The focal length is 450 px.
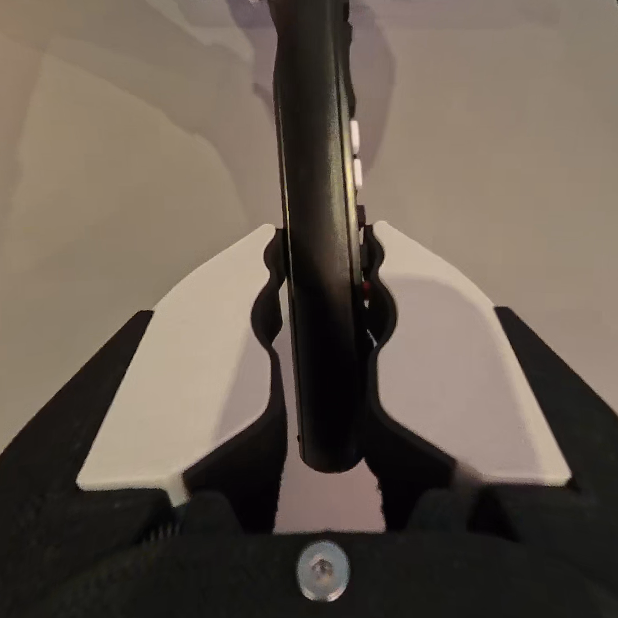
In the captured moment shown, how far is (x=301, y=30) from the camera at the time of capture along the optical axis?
108mm

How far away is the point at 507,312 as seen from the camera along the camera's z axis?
94 mm

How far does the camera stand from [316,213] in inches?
4.46

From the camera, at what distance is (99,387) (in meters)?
0.082

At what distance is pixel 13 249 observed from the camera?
275 mm

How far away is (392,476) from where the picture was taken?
0.252 feet

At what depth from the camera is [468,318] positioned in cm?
9.2

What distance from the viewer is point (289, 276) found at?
12.1 cm

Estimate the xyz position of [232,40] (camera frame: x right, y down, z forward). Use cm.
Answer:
(-5.6, -20.2, 31.5)

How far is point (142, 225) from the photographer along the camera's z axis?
0.281 metres
